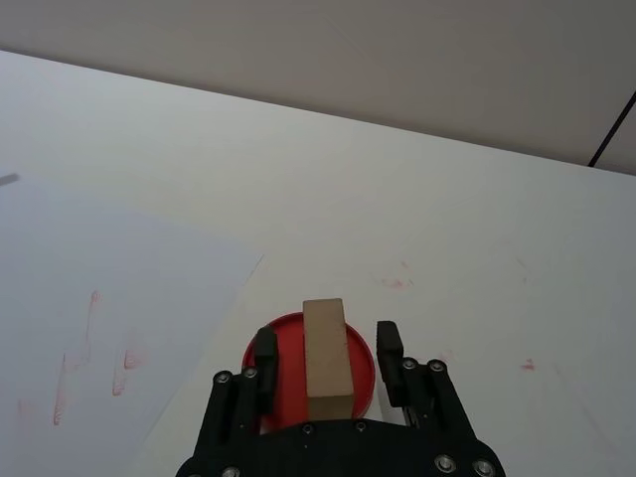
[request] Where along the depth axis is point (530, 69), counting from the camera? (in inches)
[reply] 12.3
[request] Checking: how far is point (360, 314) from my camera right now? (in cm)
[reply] 23.3
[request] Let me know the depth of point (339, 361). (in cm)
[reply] 14.7
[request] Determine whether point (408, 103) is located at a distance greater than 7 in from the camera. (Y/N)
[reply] Y
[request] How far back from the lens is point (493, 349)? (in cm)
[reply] 22.3
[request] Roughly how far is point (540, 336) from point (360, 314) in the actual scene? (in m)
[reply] 0.108
